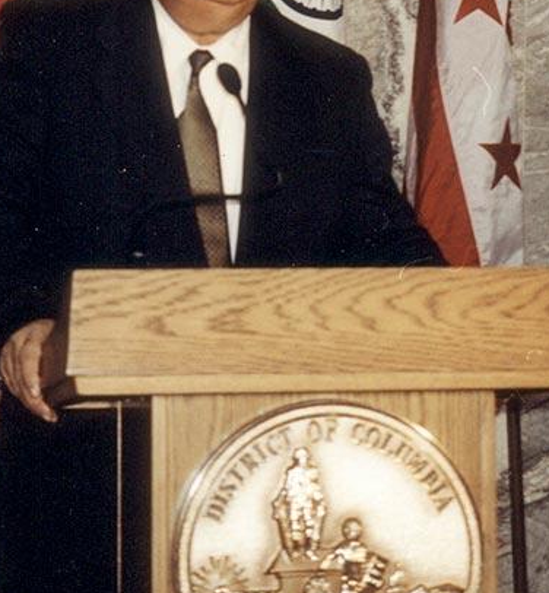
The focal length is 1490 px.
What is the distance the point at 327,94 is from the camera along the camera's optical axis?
2782 millimetres

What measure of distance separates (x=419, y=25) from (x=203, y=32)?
1.68m

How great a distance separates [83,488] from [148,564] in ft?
2.01

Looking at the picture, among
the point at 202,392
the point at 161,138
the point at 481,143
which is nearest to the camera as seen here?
the point at 202,392

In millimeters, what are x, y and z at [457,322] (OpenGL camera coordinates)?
(221, -31, -1796)

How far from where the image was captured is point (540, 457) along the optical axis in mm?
4581

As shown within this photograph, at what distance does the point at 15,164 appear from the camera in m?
2.57

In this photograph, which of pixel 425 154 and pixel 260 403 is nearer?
pixel 260 403

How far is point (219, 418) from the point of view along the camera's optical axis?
1.75m

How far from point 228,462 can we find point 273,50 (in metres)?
1.23

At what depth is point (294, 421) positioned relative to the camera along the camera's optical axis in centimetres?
176

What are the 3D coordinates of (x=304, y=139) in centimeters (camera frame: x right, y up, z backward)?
(5, 28, -267)

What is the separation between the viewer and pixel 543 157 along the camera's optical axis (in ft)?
15.1

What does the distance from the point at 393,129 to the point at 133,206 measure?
2.14m

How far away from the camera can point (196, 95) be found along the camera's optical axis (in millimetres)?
2652

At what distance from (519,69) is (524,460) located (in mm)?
1205

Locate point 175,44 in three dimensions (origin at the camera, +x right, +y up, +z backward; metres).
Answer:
(-0.19, 0.47, -2.79)

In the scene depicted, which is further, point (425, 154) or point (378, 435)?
point (425, 154)

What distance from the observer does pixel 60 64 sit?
105 inches

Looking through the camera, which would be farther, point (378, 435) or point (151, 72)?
point (151, 72)

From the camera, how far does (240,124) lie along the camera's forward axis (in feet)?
8.76

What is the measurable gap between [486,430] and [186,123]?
3.27 ft

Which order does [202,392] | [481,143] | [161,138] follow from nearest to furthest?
[202,392]
[161,138]
[481,143]
